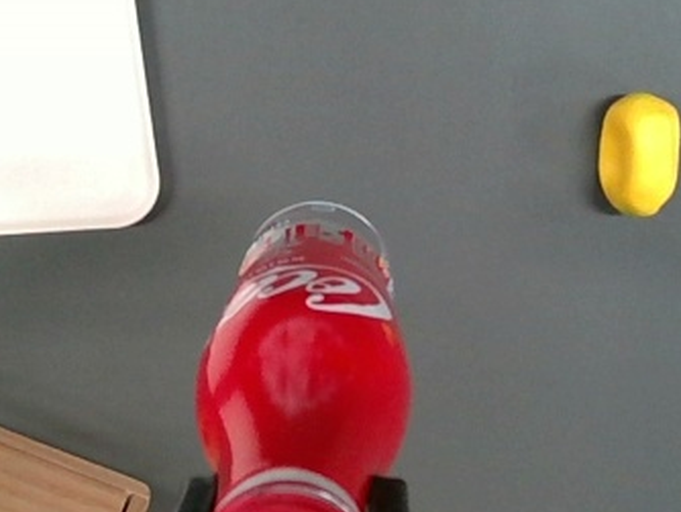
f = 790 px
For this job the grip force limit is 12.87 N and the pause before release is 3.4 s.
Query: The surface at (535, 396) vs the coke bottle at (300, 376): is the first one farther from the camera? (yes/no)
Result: yes
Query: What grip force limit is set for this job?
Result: The grip force limit is 12.87 N.
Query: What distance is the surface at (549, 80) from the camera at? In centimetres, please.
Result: 51.6 centimetres
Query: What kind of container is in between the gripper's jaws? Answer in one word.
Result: Bottle
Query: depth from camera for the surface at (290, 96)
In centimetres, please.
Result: 51.5 centimetres
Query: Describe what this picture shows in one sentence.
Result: A gripper holds a red Coca-Cola bottle over a grey surface, with a white tray-like object at the upper left, part of a wooden item at the lower left and a small yellow object on the right.
